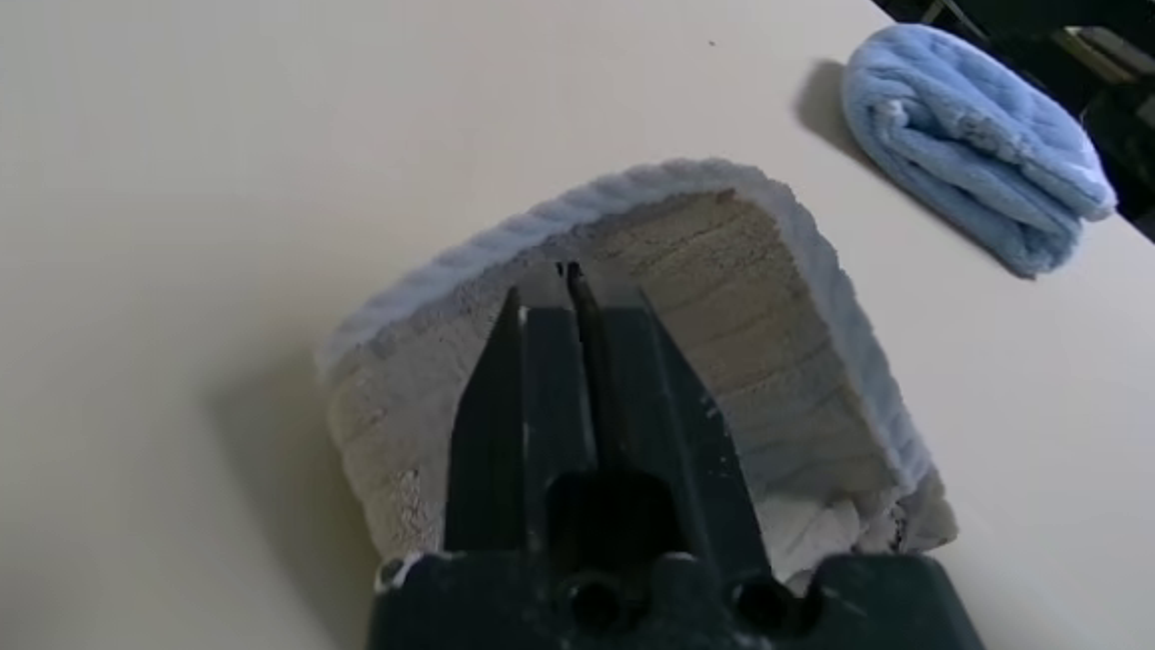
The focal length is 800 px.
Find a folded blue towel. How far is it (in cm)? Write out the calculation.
Location: (978, 143)
Endpoints: (855, 51), (1083, 225)
Size in pixels = sqrt((1083 - 855)^2 + (225 - 51)^2) = 287 px
Actual size: about 15.4 cm
Distance from the camera = focal length * actual size / size in pixels = 800 * 15.4 / 287 = 42.9 cm
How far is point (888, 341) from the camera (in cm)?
34.0
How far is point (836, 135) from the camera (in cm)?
44.4
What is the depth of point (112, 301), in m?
0.213
